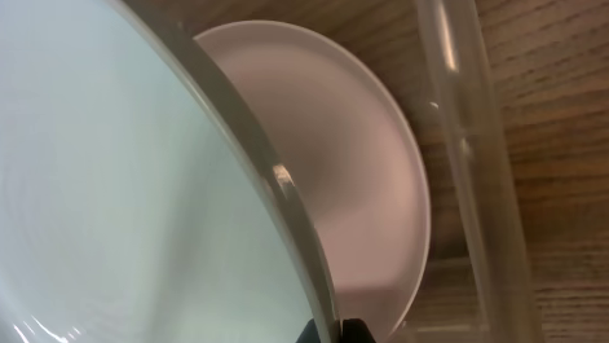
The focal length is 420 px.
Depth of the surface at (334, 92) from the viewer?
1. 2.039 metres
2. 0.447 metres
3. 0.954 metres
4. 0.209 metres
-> 4.
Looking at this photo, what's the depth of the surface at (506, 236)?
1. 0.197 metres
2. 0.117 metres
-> 1.
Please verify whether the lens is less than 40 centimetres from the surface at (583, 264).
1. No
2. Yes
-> 2.
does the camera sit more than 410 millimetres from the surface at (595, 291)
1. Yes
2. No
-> 2.
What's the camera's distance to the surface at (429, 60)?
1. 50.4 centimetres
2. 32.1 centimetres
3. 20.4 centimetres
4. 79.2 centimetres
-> 3.
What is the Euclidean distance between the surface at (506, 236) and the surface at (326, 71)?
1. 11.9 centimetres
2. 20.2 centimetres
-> 1.
